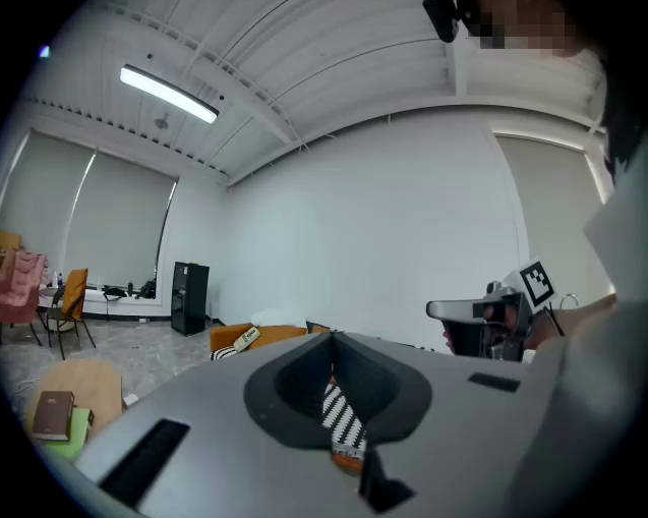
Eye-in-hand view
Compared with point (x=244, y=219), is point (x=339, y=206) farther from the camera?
Nope
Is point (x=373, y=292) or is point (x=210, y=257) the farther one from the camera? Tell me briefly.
I think point (x=210, y=257).
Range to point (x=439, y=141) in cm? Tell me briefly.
96 cm.
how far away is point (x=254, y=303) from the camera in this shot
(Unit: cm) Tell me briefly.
It's about 184 cm away.
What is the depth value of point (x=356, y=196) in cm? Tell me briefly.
It's 132 cm away.
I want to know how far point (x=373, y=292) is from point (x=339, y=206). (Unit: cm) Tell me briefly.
That's roughly 84 cm.
